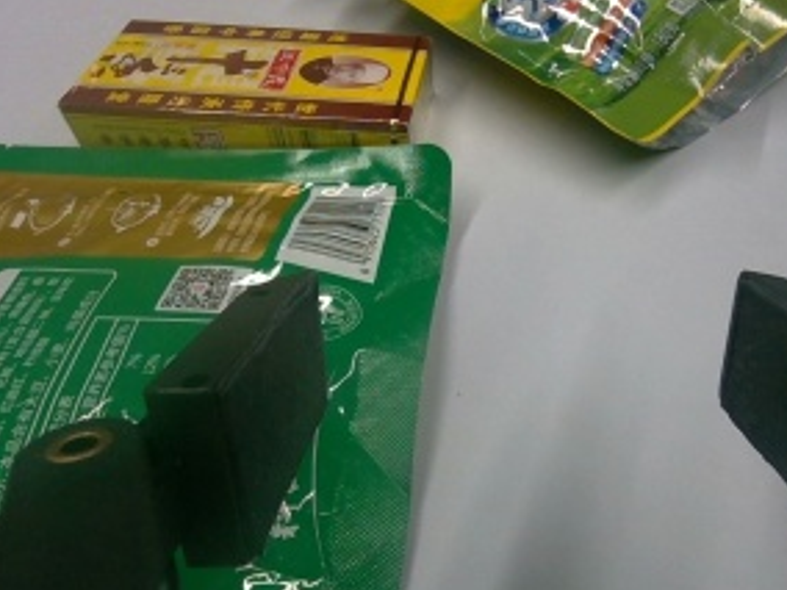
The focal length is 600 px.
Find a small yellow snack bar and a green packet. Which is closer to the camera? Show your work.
Small yellow snack bar: pixel (200, 87), depth ~ 21.0 cm
Green packet: pixel (78, 253), depth ~ 17.5 cm
Depths: 17.5 < 21.0
Answer: green packet
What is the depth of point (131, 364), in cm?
15.0
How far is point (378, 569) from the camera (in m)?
0.132
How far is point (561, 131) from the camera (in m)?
0.240
